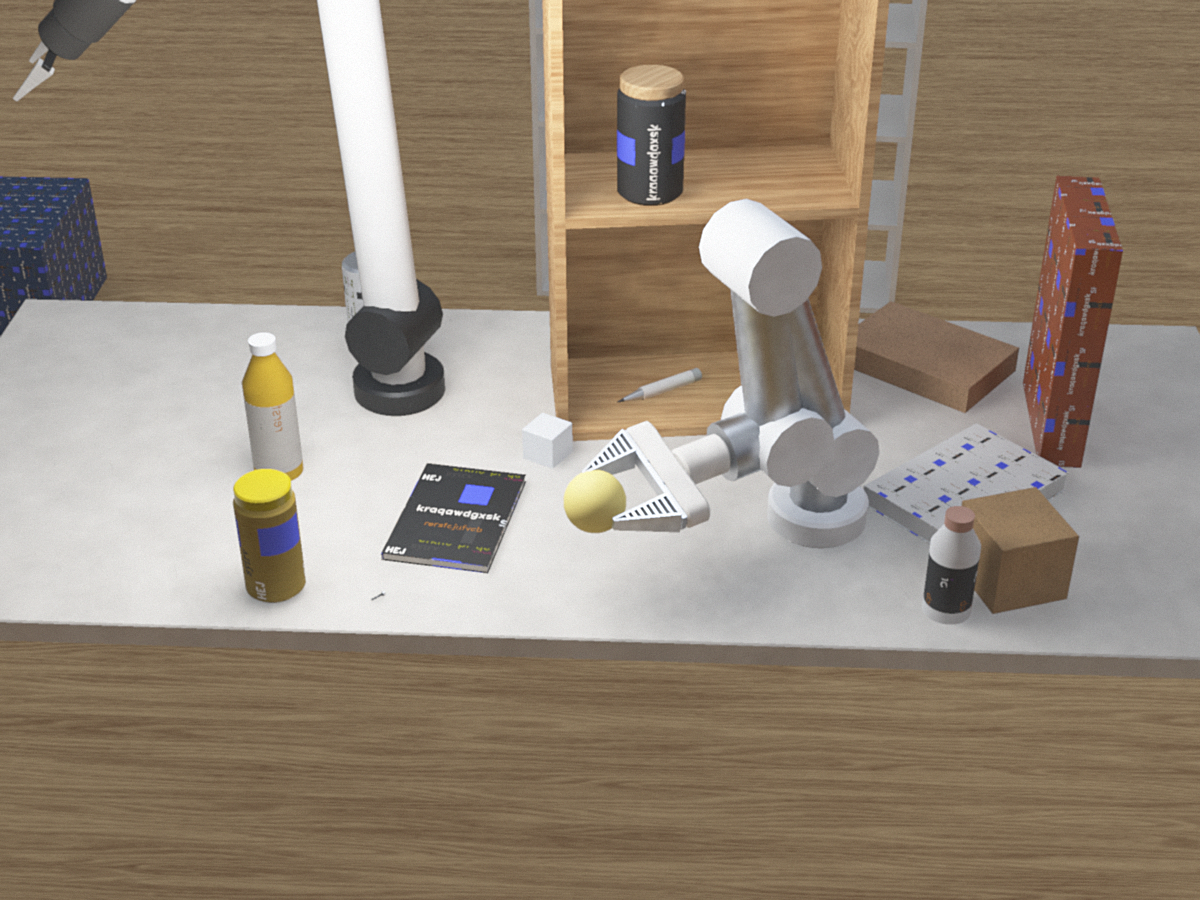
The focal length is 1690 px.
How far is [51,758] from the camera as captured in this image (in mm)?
2760

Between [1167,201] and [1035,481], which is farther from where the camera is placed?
[1167,201]

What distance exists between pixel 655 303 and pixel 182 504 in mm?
651

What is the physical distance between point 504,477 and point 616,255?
1.118 ft

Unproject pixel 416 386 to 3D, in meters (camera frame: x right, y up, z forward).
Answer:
(-0.231, 0.080, 2.135)

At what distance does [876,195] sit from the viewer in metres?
3.96

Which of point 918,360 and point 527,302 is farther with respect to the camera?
point 527,302

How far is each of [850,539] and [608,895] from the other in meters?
0.87

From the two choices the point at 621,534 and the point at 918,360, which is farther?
the point at 918,360

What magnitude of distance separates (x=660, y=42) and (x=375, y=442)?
59.4 cm

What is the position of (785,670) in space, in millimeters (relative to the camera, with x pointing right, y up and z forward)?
(321, -382, 2933)

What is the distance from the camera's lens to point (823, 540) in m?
1.90

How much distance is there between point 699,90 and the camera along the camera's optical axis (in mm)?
2035

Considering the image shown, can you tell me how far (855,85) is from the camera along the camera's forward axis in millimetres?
1931

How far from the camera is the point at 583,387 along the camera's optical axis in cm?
217.4

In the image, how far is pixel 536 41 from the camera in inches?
145.14

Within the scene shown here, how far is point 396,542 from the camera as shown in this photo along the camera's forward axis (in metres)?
1.91
